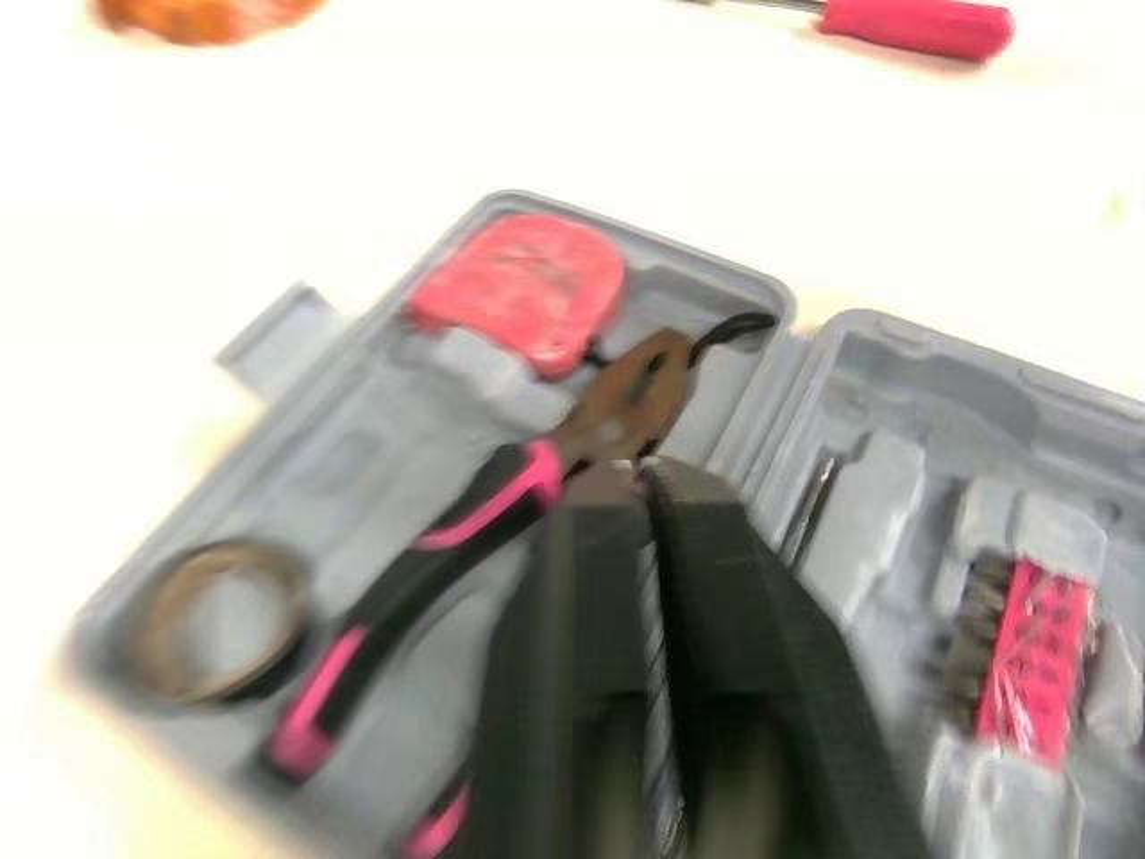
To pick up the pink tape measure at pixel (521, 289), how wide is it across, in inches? The width across the pink tape measure at pixel (521, 289) works out to 2.3 inches.
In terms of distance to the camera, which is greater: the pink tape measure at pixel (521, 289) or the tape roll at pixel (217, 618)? When the pink tape measure at pixel (521, 289) and the tape roll at pixel (217, 618) are compared by camera distance, the farther is the pink tape measure.
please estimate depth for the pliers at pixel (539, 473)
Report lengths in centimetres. The camera sees the pliers at pixel (539, 473) at a depth of 18.9 centimetres.
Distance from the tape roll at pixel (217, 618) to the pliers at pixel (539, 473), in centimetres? The real-world distance between the pliers at pixel (539, 473) and the tape roll at pixel (217, 618) is approximately 8.8 centimetres.
